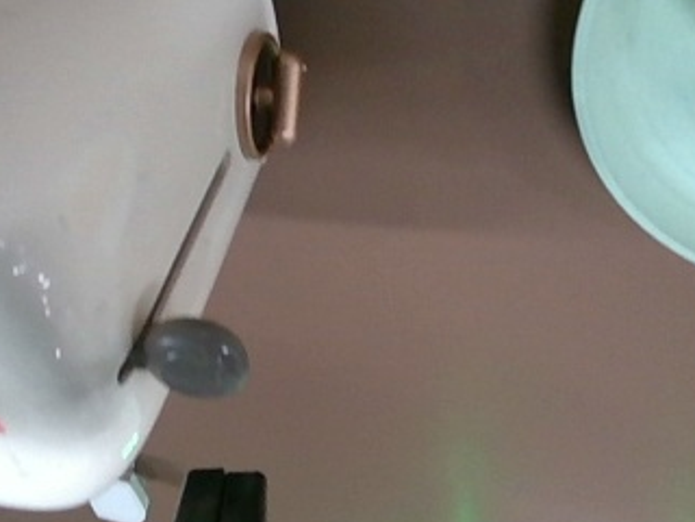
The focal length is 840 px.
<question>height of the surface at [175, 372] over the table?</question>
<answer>14.4 centimeters</answer>
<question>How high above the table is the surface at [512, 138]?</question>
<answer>0.0 centimeters</answer>
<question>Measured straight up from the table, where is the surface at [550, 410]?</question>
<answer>0.0 centimeters</answer>
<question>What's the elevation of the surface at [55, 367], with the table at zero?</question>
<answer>15.5 centimeters</answer>
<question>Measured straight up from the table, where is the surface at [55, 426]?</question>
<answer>15.9 centimeters</answer>
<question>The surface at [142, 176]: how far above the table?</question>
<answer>11.2 centimeters</answer>
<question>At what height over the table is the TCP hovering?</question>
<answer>17.4 centimeters</answer>
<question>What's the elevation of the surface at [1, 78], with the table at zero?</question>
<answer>11.7 centimeters</answer>
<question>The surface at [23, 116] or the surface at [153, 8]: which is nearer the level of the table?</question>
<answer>the surface at [153, 8]</answer>
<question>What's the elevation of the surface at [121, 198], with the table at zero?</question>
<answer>12.1 centimeters</answer>
